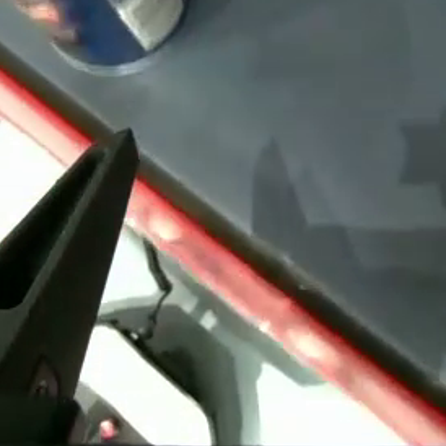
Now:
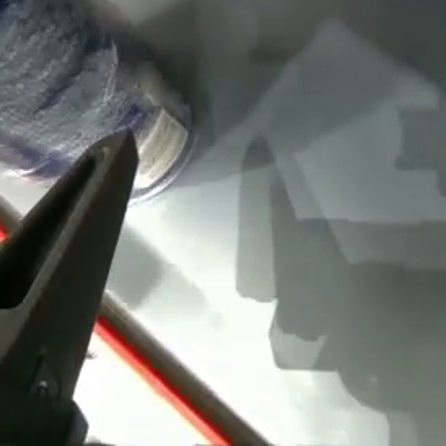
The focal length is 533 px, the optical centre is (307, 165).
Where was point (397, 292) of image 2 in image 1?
[367, 123]
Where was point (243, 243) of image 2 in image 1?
[232, 90]
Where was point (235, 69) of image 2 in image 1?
out of view
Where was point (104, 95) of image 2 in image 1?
out of view
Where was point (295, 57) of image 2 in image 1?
out of view
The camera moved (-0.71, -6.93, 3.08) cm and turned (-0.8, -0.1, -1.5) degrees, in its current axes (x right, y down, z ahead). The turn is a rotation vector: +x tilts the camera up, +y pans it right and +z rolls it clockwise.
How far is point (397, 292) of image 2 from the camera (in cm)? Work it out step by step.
In image 1: (367, 123)
Lens distortion: small
Without the rotation = (367, 123) rotated by (0.8, 0.1, 1.5) degrees = (369, 117)
Disparity in y = 117 − 292 = -175 px
Pixels from centre = 117 − 165 = -48 px
Depth = (focal length × move down − pixels from centre × move ahead) ÷ disparity = (533 × (-6.93) − (-48) × 3.08) ÷ (-175) = (-3693.69 − (-147.84)) ÷ (-175) = -3545.85 ÷ (-175) = 20.3 cm
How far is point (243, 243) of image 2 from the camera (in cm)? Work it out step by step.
In image 1: (232, 90)
Lens distortion: small
Without the rotation = (232, 90) rotated by (0.8, 0.1, 1.5) degrees = (235, 80)
Disparity in y = 80 − 243 = -163 px
Pixels from centre = 80 − 165 = -85 px
Depth = (focal length × move down − pixels from centre × move ahead) ÷ disparity = (533 × (-6.93) − (-85) × 3.08) ÷ (-163) = (-3693.69 − (-261.8)) ÷ (-163) = -3431.89 ÷ (-163) = 21.1 cm
